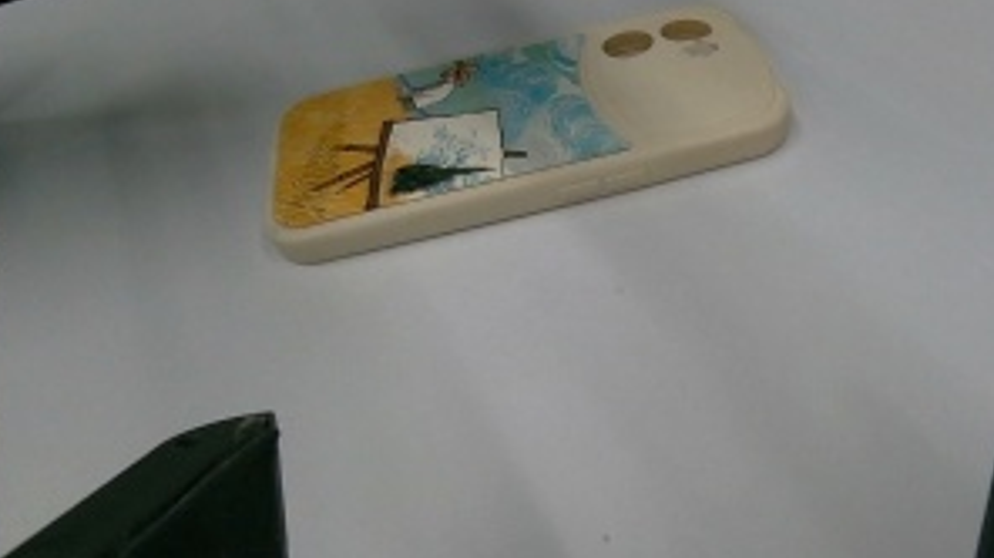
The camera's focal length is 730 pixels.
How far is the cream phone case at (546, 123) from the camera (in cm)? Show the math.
Physical size ≈ 16.6 cm
Edge pixels: (273, 188), (770, 71)
Size in the image = √((770 − 273)² + (188 − 71)²) = 511 px
Depth = focal length × physical size / size in the image = 730 × 16.6 / 511 = 23.7 cm
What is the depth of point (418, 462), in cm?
18.2
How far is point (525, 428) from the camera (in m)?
0.18
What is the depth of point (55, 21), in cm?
37.2
